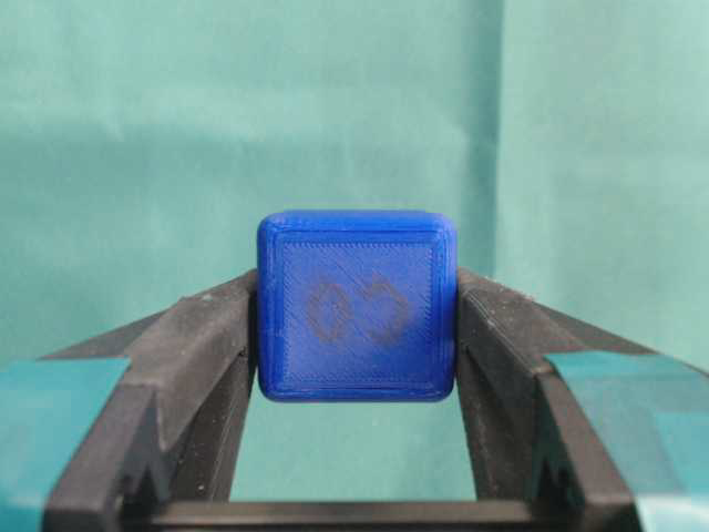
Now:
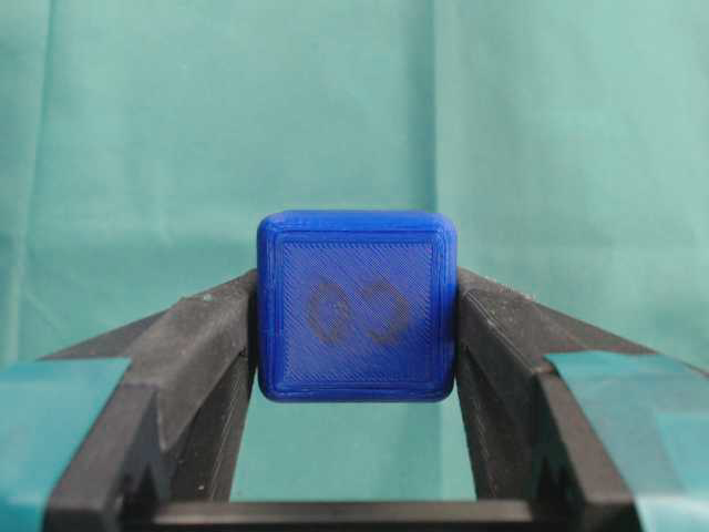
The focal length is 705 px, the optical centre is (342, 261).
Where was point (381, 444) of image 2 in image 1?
[409, 421]
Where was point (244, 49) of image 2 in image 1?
out of view
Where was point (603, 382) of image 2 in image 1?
on the gripper
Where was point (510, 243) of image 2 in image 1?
[594, 152]
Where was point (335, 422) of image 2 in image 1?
hidden
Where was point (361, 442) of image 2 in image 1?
[382, 417]
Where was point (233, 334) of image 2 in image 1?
on the gripper
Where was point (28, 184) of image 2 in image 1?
out of view
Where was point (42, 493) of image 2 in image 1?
on the gripper
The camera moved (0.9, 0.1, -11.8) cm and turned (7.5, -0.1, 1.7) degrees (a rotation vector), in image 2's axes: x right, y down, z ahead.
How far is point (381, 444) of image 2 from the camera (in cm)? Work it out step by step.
Match in image 1: (409, 421)
Lens distortion: small
Corrected for the turn = (409, 421) rotated by (-7.5, 0.1, -1.7) degrees = (419, 519)
Disparity in y = 519 - 444 = 75 px
Pixels from centre = 519 - 261 = 258 px
Depth = (focal length * move down - pixels from centre * move ahead) / disparity = (705 * 0.1 - 258 * (-11.8)) / 75 = (70.5 - (-3044.4)) / 75 = 3114.9 / 75 = 41.5 cm
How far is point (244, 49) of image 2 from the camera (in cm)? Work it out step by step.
Match in image 1: out of view, so can't triangulate
Depth by eye ~ 44.8 cm
